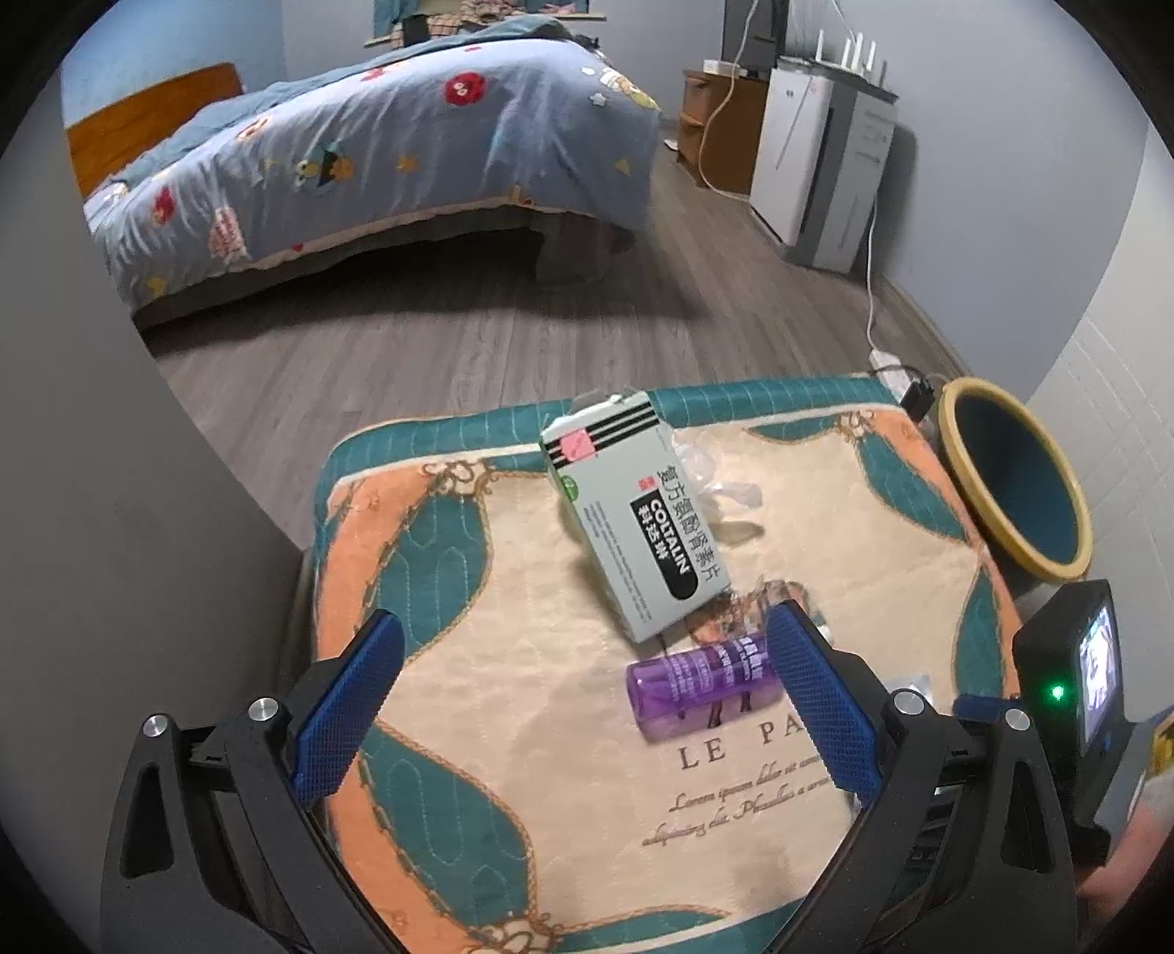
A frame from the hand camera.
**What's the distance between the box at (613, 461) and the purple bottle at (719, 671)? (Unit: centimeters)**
My estimate is 12.5cm.

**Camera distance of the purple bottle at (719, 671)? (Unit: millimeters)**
Close to 213mm.

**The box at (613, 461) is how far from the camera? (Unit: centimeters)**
Roughly 24.4cm.

